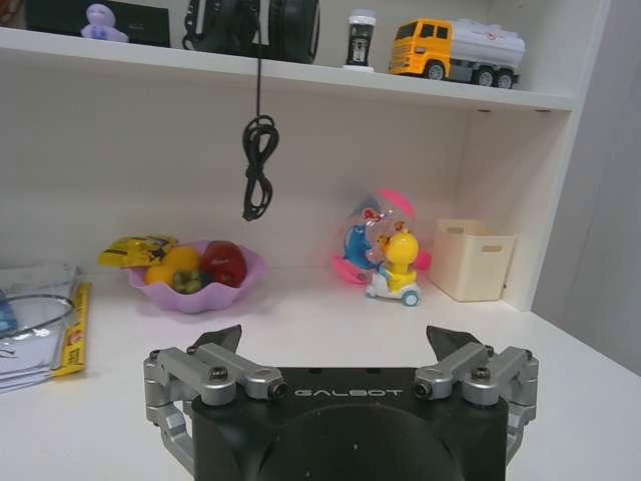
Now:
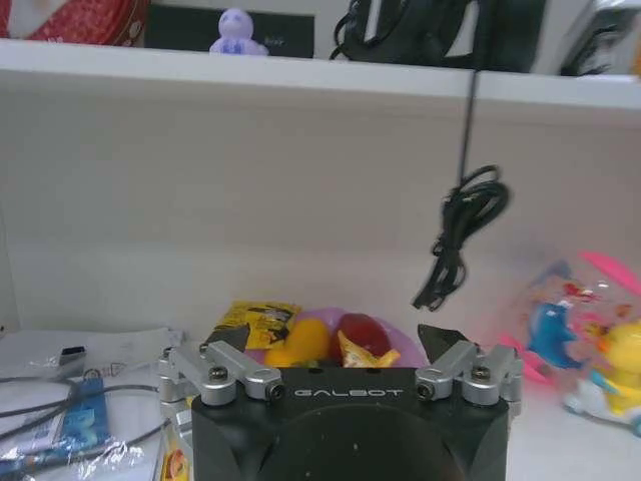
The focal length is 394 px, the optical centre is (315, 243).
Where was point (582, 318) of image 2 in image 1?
[375, 233]
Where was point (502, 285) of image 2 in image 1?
[335, 219]
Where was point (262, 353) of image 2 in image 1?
[144, 270]
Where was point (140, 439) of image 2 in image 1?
[43, 324]
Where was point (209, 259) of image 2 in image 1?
[98, 203]
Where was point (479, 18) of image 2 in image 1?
[268, 24]
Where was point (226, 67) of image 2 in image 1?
[93, 48]
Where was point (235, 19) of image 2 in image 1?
[100, 12]
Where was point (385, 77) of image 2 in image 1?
[204, 60]
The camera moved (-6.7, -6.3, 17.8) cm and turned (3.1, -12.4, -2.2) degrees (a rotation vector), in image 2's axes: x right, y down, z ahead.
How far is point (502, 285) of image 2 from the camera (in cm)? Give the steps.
Same point in image 1: (335, 219)
Lens distortion: small
Corrected for the turn = (335, 219) rotated by (-3.1, 12.4, 2.2) degrees = (423, 242)
Shift in x = 423 - 502 = -79 px
Pixels from centre = 423 - 315 = 108 px
Depth = (focal length * move right - pixels from centre * move ahead) / shift = (394 * (-6.7) - 108 * 17.8) / (-79) = (-2639.8 - 1922.4) / (-79) = -4562.2 / (-79) = 57.7 cm
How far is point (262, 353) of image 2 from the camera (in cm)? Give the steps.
Same point in image 1: (144, 270)
Lens distortion: small
Corrected for the turn = (144, 270) rotated by (-3.1, 12.4, 2.2) degrees = (236, 284)
Shift in y = 284 - 353 = -69 px
Pixels from centre = 284 - 243 = 41 px
Depth = (focal length * move down - pixels from centre * move ahead) / shift = (394 * (-6.3) - 41 * 17.8) / (-69) = (-2482.2 - 729.8) / (-69) = -3212 / (-69) = 46.6 cm
